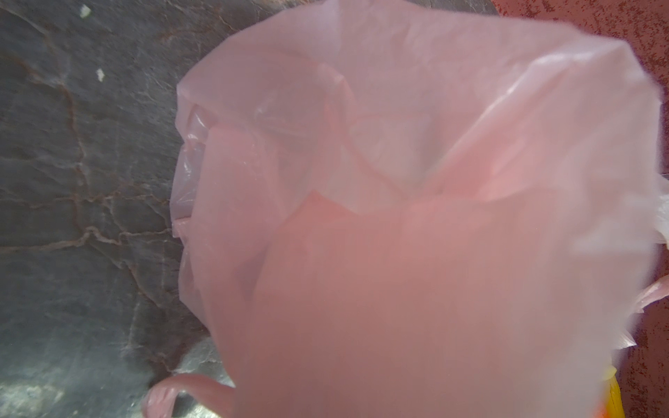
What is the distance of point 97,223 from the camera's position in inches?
4.36

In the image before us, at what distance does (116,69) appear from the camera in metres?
0.119

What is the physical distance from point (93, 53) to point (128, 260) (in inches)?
3.82

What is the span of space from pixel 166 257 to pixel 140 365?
0.049 m

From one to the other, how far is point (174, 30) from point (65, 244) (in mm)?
118

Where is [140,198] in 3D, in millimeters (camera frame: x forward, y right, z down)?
(120, -98, -4)

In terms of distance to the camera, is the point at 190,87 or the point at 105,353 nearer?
the point at 105,353

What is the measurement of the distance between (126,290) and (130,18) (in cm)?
13.2

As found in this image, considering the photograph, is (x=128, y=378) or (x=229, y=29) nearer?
(x=128, y=378)

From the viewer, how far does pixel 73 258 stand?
106mm

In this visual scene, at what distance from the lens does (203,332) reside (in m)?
0.129

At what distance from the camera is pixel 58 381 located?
100 mm

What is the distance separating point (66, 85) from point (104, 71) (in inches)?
0.65

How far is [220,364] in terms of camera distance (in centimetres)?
13.2

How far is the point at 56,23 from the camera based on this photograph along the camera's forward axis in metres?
0.109

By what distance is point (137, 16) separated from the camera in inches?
4.94

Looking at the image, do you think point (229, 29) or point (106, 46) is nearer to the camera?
point (106, 46)

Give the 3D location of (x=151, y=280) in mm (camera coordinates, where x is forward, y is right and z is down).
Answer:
(119, -92, 35)

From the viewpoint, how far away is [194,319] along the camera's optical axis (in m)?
0.127

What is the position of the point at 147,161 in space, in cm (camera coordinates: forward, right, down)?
(12.3, -9.6, -2.2)

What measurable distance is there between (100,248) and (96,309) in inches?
1.03
